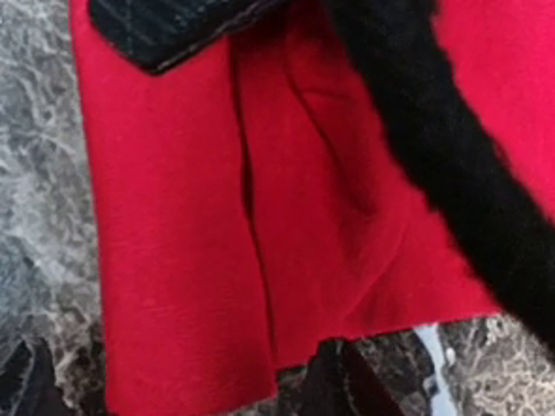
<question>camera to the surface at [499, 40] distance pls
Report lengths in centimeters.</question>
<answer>Approx. 12.8 cm</answer>
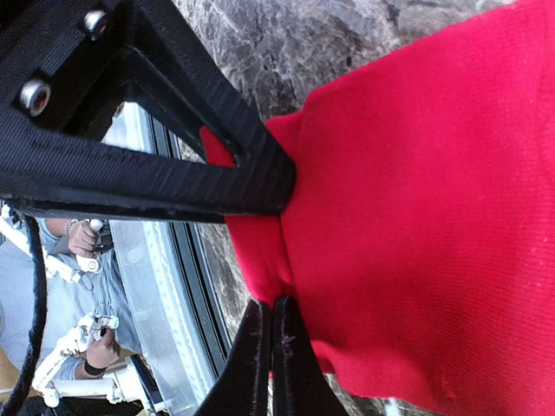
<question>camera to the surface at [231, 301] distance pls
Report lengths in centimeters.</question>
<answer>Approx. 13.3 cm</answer>
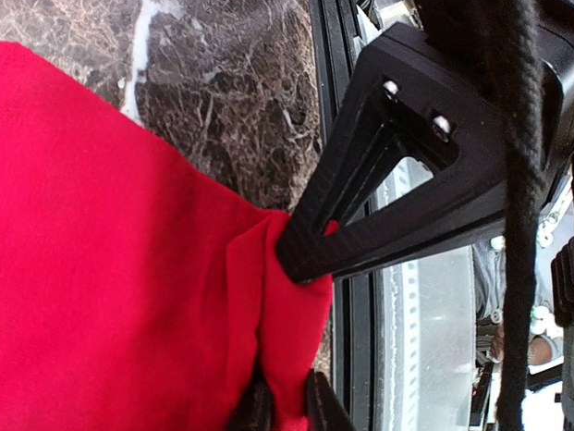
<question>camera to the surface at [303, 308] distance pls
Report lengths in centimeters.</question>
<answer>Approx. 9.2 cm</answer>
